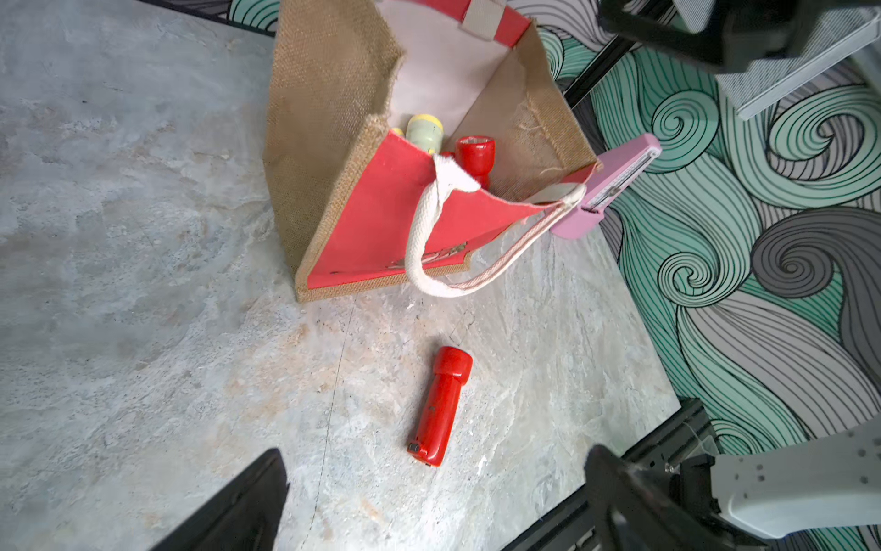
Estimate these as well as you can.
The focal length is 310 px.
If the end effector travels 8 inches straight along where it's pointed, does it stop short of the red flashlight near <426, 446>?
No

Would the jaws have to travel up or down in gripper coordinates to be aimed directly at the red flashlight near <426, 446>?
Down

